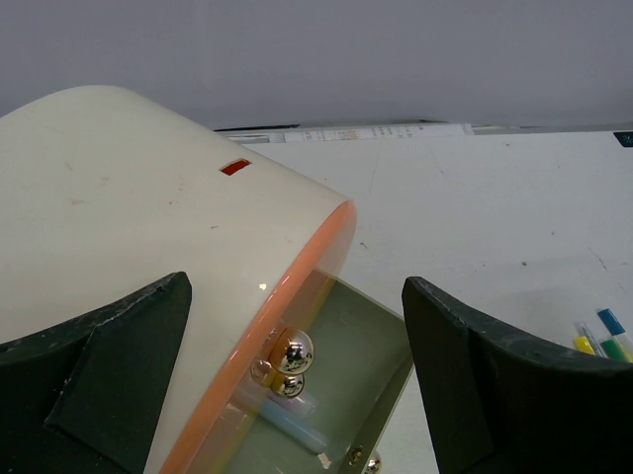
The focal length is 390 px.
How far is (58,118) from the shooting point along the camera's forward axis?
0.193 m

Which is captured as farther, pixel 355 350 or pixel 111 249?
pixel 355 350

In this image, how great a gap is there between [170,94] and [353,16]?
0.239 m

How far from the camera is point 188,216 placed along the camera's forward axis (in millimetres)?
170

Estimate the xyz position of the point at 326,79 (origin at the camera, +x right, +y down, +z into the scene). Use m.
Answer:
(0.023, -0.211, 0.505)

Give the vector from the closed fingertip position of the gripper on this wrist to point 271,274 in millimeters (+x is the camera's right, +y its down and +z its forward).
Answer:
(-10, -3, 9)

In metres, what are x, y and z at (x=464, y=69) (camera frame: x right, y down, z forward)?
(0.213, -0.235, 0.528)

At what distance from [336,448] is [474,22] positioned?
50.0 cm

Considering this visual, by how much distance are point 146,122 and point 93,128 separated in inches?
1.04

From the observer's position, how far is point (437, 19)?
1.492 feet

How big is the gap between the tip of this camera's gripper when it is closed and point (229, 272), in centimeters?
2.8

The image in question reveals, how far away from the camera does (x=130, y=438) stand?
10.3 cm

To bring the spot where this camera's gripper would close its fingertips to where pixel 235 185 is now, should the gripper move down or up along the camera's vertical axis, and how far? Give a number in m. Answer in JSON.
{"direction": "up", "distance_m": 0.044}

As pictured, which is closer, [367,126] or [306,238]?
[306,238]

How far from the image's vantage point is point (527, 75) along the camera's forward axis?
0.553m

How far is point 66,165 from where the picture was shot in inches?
6.97

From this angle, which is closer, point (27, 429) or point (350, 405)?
point (27, 429)

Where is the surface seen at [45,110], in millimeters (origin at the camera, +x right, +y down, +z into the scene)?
(-134, -67, 196)

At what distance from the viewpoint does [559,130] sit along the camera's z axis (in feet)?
2.035

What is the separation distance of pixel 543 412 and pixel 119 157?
7.46 inches

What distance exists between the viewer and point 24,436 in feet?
0.217

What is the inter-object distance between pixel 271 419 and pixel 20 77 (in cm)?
45.3

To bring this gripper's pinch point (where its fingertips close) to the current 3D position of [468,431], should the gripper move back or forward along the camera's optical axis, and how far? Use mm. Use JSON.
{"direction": "back", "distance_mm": 60}

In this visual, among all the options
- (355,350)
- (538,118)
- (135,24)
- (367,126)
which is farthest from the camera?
(538,118)

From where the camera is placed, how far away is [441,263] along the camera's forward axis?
1.528 feet

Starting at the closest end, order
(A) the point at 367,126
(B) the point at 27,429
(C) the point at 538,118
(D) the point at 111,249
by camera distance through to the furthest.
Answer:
(B) the point at 27,429 → (D) the point at 111,249 → (A) the point at 367,126 → (C) the point at 538,118

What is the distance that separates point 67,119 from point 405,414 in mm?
364
